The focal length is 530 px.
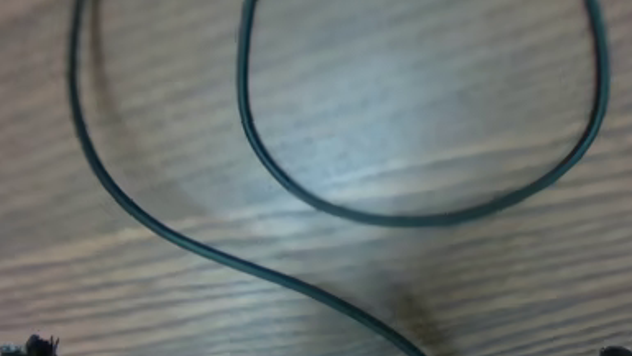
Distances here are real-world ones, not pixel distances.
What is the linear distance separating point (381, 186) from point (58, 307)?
15.7 cm

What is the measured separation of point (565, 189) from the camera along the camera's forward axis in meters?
0.221

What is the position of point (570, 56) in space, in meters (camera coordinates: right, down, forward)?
(0.110, -0.052, 0.224)

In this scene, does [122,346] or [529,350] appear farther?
[122,346]

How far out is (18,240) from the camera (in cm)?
25.1

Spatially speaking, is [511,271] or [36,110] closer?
[511,271]

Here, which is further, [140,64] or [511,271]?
[140,64]

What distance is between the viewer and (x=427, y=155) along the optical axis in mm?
229

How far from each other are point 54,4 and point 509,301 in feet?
0.812

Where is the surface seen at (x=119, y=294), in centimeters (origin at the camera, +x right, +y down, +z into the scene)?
(-8.9, 5.3, 24.3)

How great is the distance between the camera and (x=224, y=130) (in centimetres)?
24.1

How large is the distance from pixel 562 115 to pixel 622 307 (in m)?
0.084

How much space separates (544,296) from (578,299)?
0.047 ft

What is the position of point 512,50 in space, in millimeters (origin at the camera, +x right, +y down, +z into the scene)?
(86, -56, 227)

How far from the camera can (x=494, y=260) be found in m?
0.223

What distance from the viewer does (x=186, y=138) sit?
243 millimetres

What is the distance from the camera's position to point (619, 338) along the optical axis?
215 millimetres

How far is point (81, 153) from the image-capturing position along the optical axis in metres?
0.249

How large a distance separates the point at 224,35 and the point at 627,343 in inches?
8.63

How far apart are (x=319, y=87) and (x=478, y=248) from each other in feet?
0.322

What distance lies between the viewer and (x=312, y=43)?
238 millimetres
